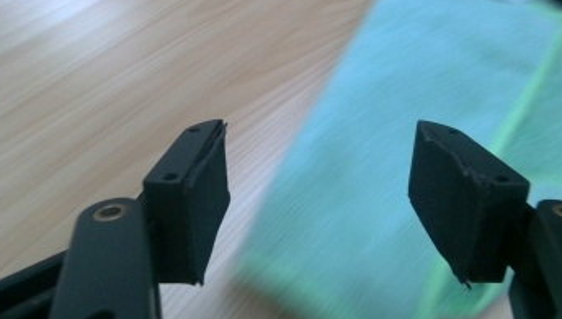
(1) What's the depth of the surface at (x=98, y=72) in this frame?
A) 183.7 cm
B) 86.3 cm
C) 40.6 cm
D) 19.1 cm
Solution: D) 19.1 cm
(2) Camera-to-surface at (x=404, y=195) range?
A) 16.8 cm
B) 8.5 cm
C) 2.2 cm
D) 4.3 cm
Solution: A) 16.8 cm
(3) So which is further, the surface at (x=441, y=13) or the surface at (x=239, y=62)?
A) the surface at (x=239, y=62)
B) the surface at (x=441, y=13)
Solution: B) the surface at (x=441, y=13)
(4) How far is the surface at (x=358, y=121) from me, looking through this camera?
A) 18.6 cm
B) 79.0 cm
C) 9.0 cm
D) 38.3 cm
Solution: A) 18.6 cm
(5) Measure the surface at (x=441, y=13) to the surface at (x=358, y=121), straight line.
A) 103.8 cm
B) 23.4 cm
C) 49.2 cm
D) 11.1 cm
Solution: D) 11.1 cm
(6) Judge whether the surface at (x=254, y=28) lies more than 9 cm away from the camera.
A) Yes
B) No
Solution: A) Yes
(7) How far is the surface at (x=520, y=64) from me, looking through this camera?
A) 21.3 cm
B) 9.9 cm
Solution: A) 21.3 cm
